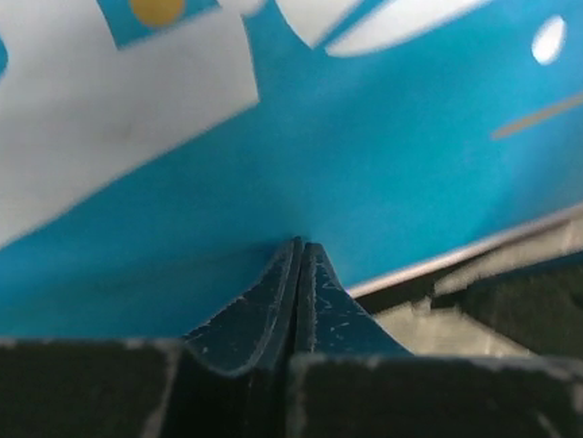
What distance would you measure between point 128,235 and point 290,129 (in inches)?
2.10

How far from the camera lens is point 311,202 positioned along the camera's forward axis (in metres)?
0.164

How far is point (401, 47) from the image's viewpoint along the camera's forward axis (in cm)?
16.6

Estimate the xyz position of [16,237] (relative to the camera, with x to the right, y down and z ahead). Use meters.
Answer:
(-0.064, 0.004, 0.128)

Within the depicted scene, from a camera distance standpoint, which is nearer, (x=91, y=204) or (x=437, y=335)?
(x=91, y=204)

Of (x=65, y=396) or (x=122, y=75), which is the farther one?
(x=122, y=75)

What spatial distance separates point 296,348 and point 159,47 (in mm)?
83

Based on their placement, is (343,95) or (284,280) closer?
(284,280)

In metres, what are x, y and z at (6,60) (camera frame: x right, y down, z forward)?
(-0.061, -0.034, 0.114)

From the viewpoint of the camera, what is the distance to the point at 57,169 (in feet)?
0.414

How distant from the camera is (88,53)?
0.397 ft

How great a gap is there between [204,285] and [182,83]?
2.36 inches

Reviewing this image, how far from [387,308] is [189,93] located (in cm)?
11.2

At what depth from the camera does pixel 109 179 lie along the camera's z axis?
132 mm

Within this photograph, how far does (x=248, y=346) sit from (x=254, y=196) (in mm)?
78

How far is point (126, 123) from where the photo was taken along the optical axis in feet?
0.424

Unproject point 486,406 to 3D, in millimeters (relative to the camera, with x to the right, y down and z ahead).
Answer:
(12, 11, 32)

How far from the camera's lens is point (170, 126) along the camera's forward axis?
135 mm

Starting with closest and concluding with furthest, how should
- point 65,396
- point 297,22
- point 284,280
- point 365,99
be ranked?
point 65,396 → point 284,280 → point 297,22 → point 365,99

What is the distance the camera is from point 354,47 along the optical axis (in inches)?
6.19

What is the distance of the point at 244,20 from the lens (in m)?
0.136

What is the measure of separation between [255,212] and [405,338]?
0.310 ft

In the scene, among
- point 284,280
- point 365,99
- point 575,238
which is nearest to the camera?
point 284,280
